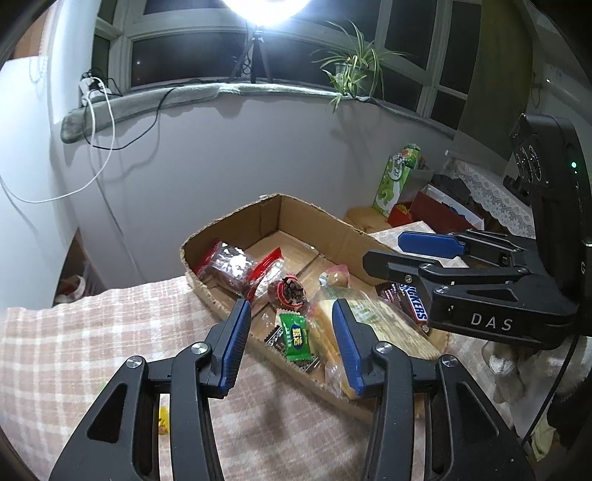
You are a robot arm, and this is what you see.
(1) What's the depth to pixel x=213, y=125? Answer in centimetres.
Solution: Close to 47.2 cm.
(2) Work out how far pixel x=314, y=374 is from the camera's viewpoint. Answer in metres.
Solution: Somewhere near 0.184 m.
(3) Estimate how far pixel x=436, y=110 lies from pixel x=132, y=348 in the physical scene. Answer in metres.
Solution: 2.357 m or so.
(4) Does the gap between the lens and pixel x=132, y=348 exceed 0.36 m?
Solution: no
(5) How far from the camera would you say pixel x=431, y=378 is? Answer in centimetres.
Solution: About 5.7 cm from the camera.
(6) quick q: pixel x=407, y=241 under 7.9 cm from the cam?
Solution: no
